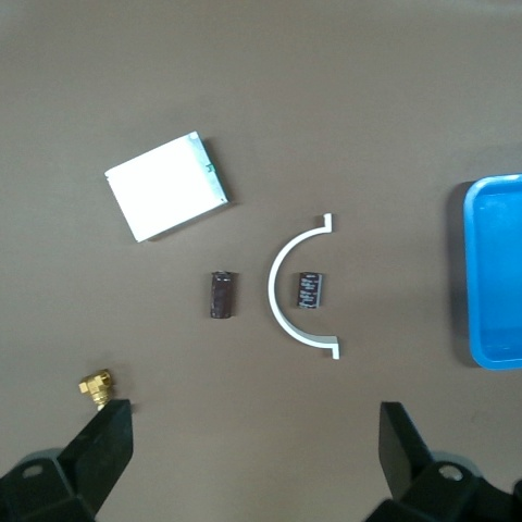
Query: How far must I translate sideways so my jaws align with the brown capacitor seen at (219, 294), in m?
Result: 0.075 metres left
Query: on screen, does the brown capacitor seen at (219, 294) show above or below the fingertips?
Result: above
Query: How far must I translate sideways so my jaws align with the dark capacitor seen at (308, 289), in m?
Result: 0.045 metres right
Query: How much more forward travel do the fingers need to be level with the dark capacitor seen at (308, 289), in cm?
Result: 40.1 centimetres
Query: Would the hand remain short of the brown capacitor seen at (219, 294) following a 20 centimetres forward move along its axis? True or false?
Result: true
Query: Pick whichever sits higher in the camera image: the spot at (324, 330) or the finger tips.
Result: the spot at (324, 330)
